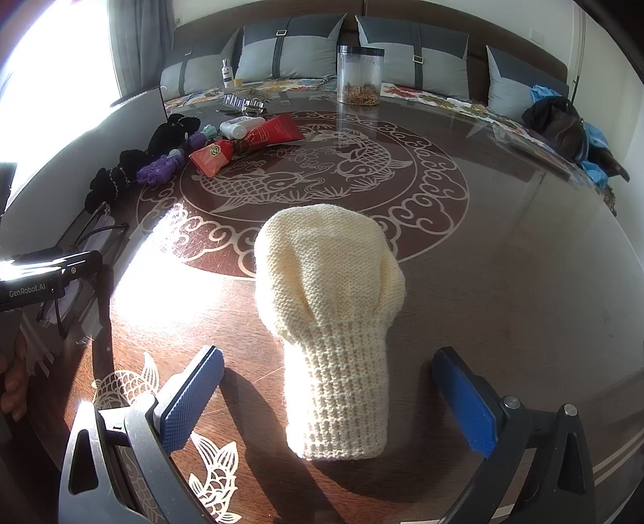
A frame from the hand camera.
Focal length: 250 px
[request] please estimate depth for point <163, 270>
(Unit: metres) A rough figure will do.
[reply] ~0.15 metres
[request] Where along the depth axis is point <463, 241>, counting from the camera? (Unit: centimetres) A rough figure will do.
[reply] ~16 centimetres
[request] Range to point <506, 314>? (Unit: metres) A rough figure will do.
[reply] ~0.13 metres
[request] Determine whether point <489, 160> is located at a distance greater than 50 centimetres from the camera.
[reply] no
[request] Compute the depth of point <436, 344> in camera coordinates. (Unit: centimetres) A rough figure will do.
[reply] ~12 centimetres
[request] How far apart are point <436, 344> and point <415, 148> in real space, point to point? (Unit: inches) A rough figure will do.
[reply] ~9 inches
